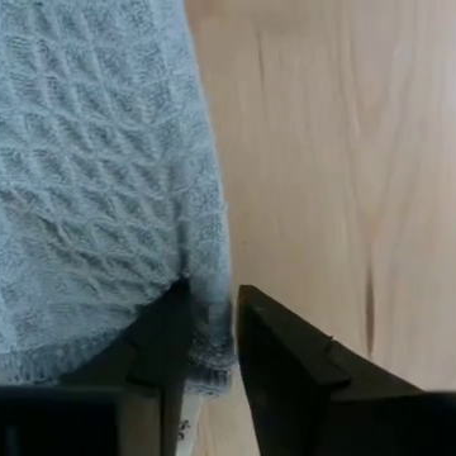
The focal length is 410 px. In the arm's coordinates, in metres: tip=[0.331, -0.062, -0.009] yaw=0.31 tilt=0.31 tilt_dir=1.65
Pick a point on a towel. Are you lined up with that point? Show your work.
Towel: at (32, 202)
Where the gripper would land: (209, 303)
Offset right in the image ≈ -0.044 m
Offset up in the image ≈ 0.028 m
Image right, in the arm's axes = (cos(yaw), sin(yaw)) = (cos(0.31), sin(0.31)) = (0.952, 0.305)
Image up, in the arm's axes = (-sin(yaw), cos(yaw)) = (-0.305, 0.952)
Move = offset right · image right + offset up · image up = -0.044 · (0.952, 0.305) + 0.028 · (-0.305, 0.952) = (-0.050, 0.013) m
Target = tip + move = (0.331, -0.062) + (-0.050, 0.013) = (0.281, -0.049) m
Length of the move = √((-0.050)² + 0.013²) = 0.052 m
Lined up (within 0.02 m)? 0.052 ≥ 0.02, so no
